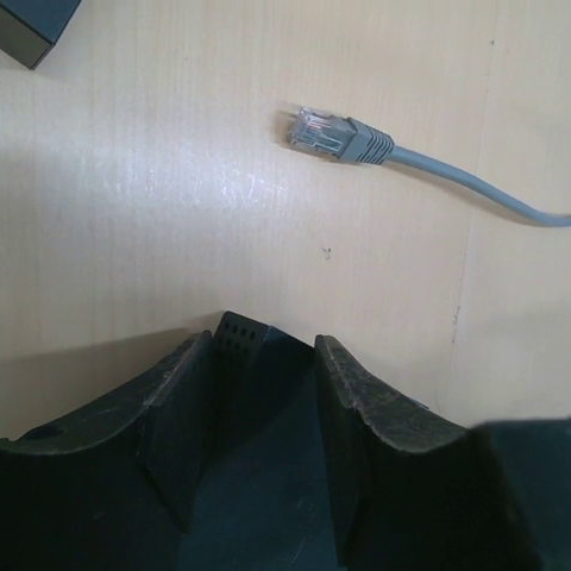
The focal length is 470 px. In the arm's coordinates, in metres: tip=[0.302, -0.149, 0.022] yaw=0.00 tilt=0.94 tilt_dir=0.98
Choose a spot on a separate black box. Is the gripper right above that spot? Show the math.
Separate black box: at (25, 29)
Spot straight below the gripper: (263, 342)
Offset right in the image: about -0.063 m
Offset up in the image: about 0.076 m
Image right, in the arm's axes = (cos(yaw), sin(yaw)) = (cos(0.00), sin(0.00)) = (1.000, 0.000)
Image up, in the arm's axes = (-sin(yaw), cos(yaw)) = (0.000, 1.000)
Move = offset right * image right + offset up * image up = -0.063 * (1.000, 0.000) + 0.076 * (0.000, 1.000) = (-0.063, 0.076) m
Goal = tip + move = (0.302, -0.149) + (-0.063, 0.076) = (0.239, -0.073) m
Length of the move = sqrt((-0.063)^2 + 0.076^2) = 0.099 m
Lined up (within 0.02 m)? 0.099 >= 0.02, so no
